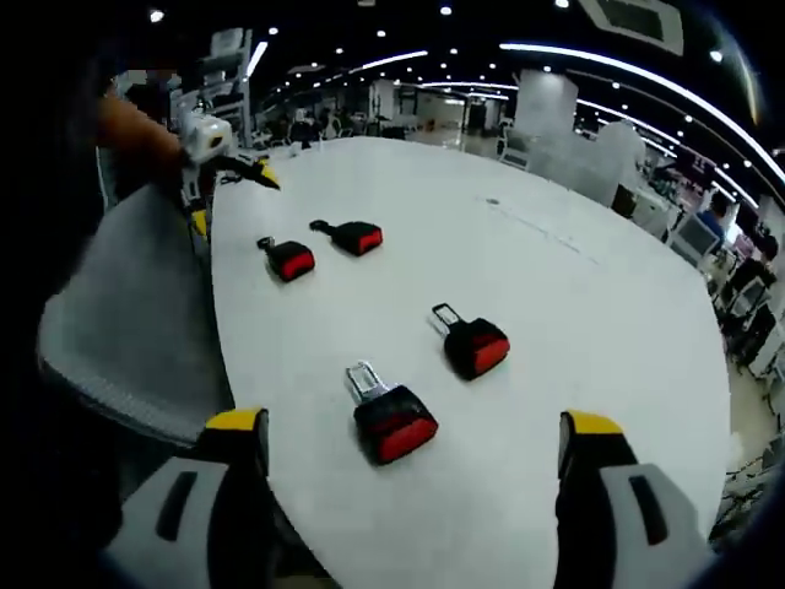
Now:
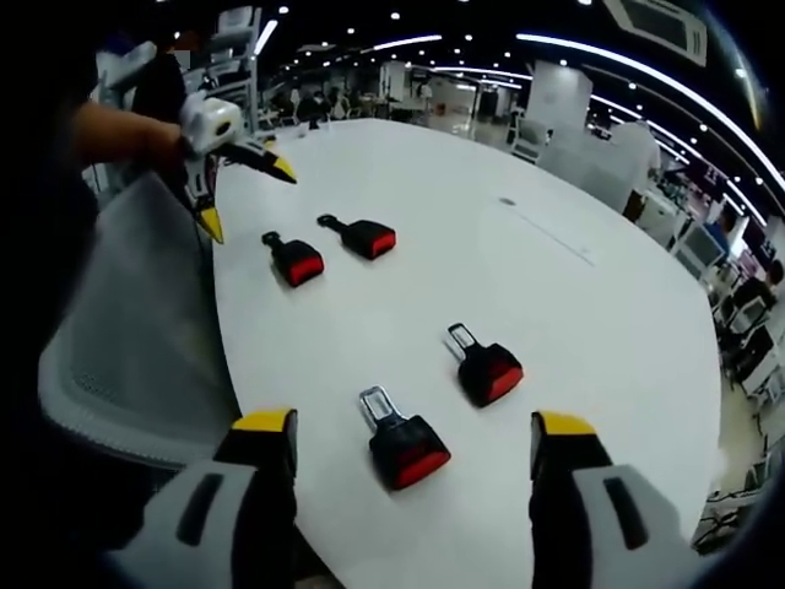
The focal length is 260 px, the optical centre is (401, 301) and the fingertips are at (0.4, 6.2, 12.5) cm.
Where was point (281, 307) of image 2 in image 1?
[274, 299]
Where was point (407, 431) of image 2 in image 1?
[393, 401]
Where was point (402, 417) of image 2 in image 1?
[387, 389]
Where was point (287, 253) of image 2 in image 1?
[280, 253]
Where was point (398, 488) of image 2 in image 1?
[383, 459]
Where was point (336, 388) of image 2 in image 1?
[323, 365]
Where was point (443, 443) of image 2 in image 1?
[429, 412]
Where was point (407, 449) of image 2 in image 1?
[392, 419]
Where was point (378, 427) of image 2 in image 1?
[362, 399]
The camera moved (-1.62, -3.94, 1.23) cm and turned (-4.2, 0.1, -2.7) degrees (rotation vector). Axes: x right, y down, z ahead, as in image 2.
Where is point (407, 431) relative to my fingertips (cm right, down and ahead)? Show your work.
In image 1: (393, 401)
Lens distortion: too large to triangulate
Depth by eye ≈ 17.6 cm
Right of the camera ≈ 0.5 cm
Down from the camera ≈ 9.6 cm
Offset = (right, down, depth) - fingertips = (0.5, 9.6, 17.6) - (0.4, 6.2, 12.5) = (0.1, 3.4, 5.1) cm
Between the fingers? no
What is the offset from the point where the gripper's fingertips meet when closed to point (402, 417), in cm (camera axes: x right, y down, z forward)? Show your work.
In image 1: (387, 389)
Lens distortion: too large to triangulate
Depth by eye ≈ 20.1 cm
Right of the camera ≈ 0.1 cm
Down from the camera ≈ 9.7 cm
Offset = (right, down, depth) - fingertips = (0.1, 9.7, 20.1) - (0.4, 6.2, 12.5) = (-0.3, 3.5, 7.6) cm
Between the fingers? no
